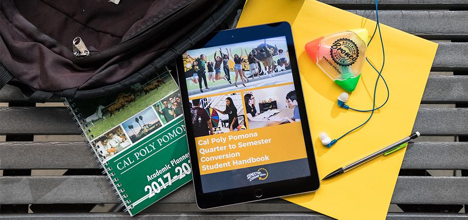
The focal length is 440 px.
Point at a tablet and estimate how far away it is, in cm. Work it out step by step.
Pixel: (245, 117)
Edges: (237, 29), (256, 199)
Size in the image = sqrt((256 - 237)^2 + (199 - 29)^2) = 171 px
True size: about 24.4 cm
Distance from the camera = focal length * true size / size in the image = 440 * 24.4 / 171 = 62.8 cm
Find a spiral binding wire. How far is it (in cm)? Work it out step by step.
Pixel: (102, 164)
Edges: (65, 98), (129, 210)
Size in the image = sqrt((129 - 65)^2 + (210 - 98)^2) = 129 px
True size: about 18.4 cm
Distance from the camera = focal length * true size / size in the image = 440 * 18.4 / 129 = 62.8 cm
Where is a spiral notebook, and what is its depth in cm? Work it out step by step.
Pixel: (139, 140)
Edges: (124, 90), (156, 200)
Size in the image = sqrt((156 - 124)^2 + (200 - 90)^2) = 115 px
True size: about 16.3 cm
Distance from the camera = focal length * true size / size in the image = 440 * 16.3 / 115 = 62.4 cm
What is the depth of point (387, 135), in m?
0.64
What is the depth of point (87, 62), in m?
0.61
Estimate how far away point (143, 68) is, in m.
0.61
